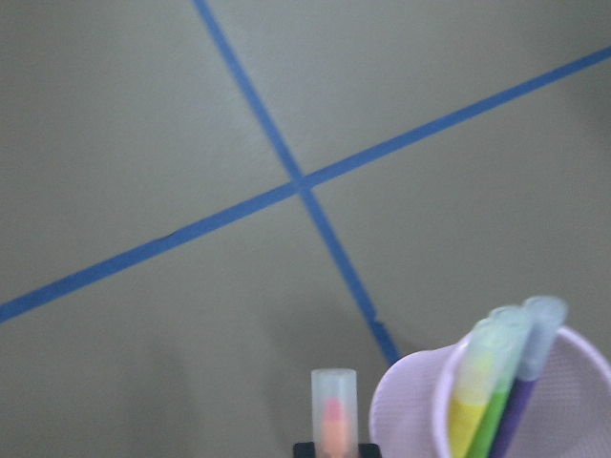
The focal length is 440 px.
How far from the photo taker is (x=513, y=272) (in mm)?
312

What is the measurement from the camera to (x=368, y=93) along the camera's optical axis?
345mm

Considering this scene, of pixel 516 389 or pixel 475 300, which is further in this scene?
pixel 475 300

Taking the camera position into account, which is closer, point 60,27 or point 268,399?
point 268,399

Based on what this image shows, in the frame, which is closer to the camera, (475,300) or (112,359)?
(112,359)

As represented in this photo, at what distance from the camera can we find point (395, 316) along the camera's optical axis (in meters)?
0.288

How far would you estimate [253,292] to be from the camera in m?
0.279

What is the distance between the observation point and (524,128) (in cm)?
35.8

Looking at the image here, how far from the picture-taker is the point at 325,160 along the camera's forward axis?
1.048 ft

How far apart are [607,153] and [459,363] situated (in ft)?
0.927

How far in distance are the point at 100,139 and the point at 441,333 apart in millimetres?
261

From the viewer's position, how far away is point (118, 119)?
1.003ft

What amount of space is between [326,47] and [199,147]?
0.445ft

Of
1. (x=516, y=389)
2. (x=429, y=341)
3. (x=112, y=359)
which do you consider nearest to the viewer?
(x=516, y=389)

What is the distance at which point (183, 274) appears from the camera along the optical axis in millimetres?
276

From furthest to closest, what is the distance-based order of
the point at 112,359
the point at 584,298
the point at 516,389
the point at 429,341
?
the point at 584,298
the point at 429,341
the point at 112,359
the point at 516,389

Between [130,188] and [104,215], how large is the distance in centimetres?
2.4

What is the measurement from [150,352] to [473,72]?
32.6 centimetres

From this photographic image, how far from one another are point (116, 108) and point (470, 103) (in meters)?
0.269

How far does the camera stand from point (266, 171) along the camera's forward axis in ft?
1.016

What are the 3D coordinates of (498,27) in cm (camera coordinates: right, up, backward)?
(17.1, 18.0, -39.0)

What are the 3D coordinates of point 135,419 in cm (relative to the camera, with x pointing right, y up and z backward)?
(-9.4, -10.4, -24.5)

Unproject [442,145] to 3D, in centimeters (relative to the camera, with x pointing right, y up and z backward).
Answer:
(10.5, 6.6, -34.0)
